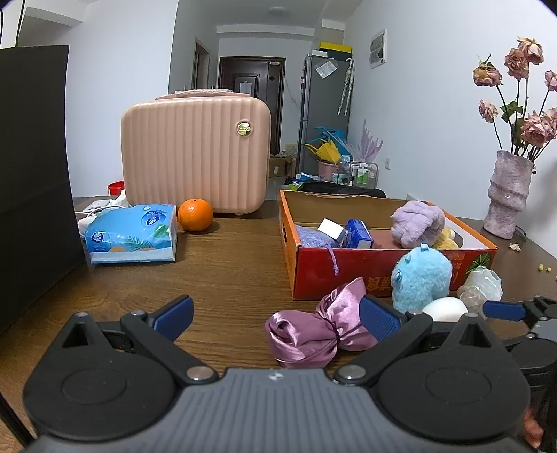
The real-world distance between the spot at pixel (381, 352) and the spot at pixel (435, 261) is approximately 0.23m.
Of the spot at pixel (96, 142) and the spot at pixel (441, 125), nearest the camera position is the spot at pixel (441, 125).
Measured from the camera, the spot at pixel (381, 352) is 0.07m away.
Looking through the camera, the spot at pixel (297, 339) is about 0.19m away.
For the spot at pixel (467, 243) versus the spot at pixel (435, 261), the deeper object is the spot at pixel (467, 243).
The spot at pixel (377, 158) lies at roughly 2.01m from the camera.
